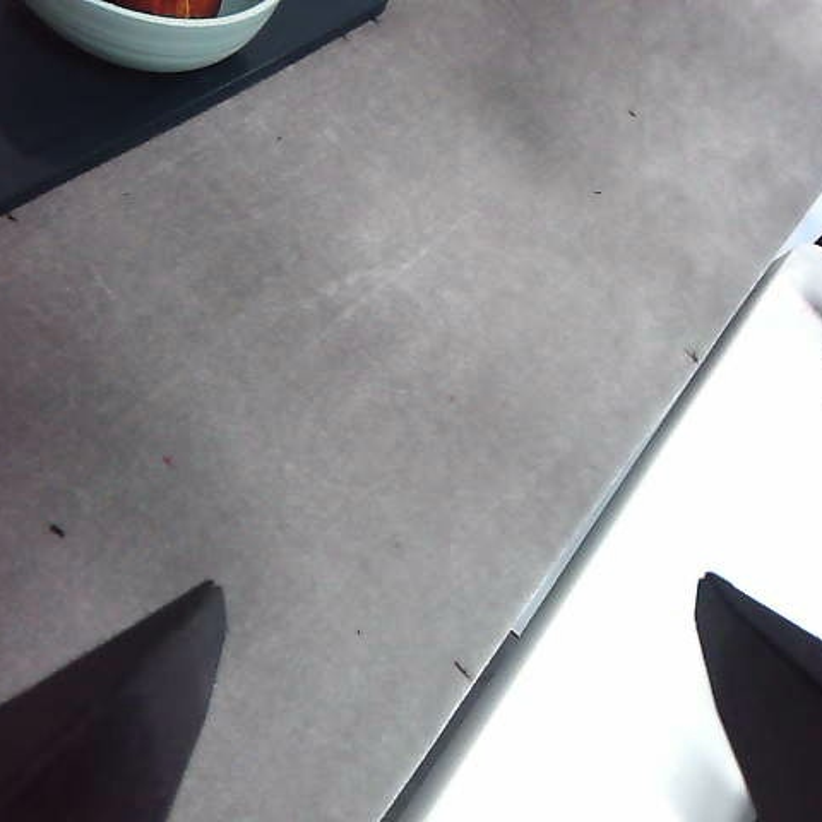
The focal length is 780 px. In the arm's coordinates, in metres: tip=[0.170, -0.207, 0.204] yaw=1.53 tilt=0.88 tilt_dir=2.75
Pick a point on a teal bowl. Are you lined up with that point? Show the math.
Teal bowl: pixel (129, 38)
Spot straight below the gripper: (270, 706)
Offset right in the picture: about -0.085 m
Offset up in the picture: about 0.228 m
Picture right, in the arm's axes = (cos(yaw), sin(yaw)) = (cos(1.53), sin(1.53)) = (0.041, 0.999)
Picture up, in the arm's axes = (-sin(yaw), cos(yaw)) = (-0.999, 0.041)
Move = offset right * picture right + offset up * picture up = -0.085 * (0.041, 0.999) + 0.228 * (-0.999, 0.041) = (-0.231, -0.076) m
Goal = tip + move = (0.170, -0.207) + (-0.231, -0.076) = (-0.061, -0.283) m
Length of the move = sqrt((-0.231)^2 + (-0.076)^2) = 0.243 m
Lined up (within 0.02 m)? 0.243 >= 0.02, so no
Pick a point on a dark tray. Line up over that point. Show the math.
Dark tray: pixel (11, 112)
Spot straight below the gripper: (270, 706)
Offset right in the picture: about -0.126 m
Offset up in the picture: about 0.214 m
Picture right, in the arm's axes = (cos(yaw), sin(yaw)) = (cos(1.53), sin(1.53)) = (0.041, 0.999)
Picture up, in the arm's axes = (-sin(yaw), cos(yaw)) = (-0.999, 0.041)
Move = offset right * picture right + offset up * picture up = -0.126 * (0.041, 0.999) + 0.214 * (-0.999, 0.041) = (-0.219, -0.117) m
Goal = tip + move = (0.170, -0.207) + (-0.219, -0.117) = (-0.049, -0.324) m
Length of the move = sqrt((-0.219)^2 + (-0.117)^2) = 0.248 m
Lined up to begin with (within 0.02 m)? 0.248 >= 0.02, so no
